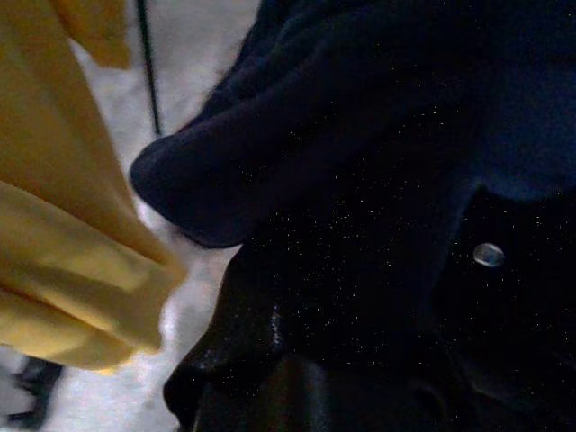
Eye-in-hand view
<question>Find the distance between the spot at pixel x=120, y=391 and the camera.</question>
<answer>65.3 cm</answer>
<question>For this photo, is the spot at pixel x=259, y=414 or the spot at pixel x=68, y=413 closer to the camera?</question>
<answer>the spot at pixel x=259, y=414</answer>
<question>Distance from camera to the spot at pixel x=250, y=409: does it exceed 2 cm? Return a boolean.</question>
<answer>true</answer>
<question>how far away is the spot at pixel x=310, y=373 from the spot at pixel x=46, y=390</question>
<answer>81.0 cm</answer>
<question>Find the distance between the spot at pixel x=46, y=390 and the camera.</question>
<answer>66.2 cm</answer>
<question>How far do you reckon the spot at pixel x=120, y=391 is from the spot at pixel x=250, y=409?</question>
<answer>72.5 cm</answer>
